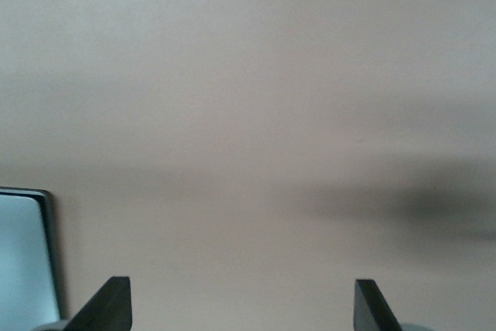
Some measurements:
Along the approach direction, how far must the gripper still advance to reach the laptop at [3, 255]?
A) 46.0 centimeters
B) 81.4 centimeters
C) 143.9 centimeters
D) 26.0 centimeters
D
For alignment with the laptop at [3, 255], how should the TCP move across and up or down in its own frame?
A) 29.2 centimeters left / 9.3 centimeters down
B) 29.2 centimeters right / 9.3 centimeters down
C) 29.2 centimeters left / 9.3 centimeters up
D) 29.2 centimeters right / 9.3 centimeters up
A
